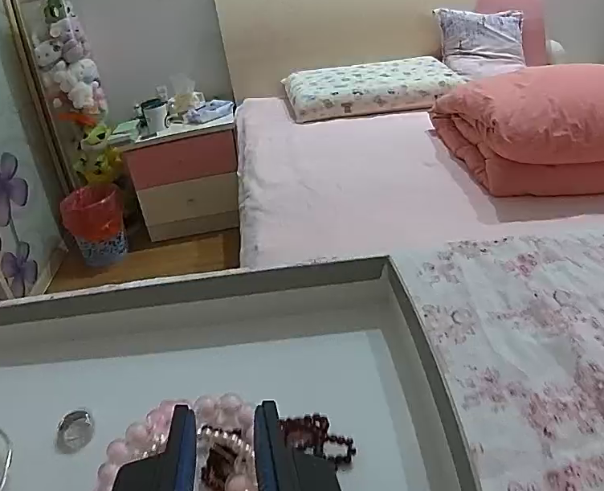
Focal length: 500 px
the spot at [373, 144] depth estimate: 1.47 metres
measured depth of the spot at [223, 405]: 0.23 metres
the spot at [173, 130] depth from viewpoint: 1.87 metres
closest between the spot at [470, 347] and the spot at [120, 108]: the spot at [470, 347]
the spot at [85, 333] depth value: 0.30 metres
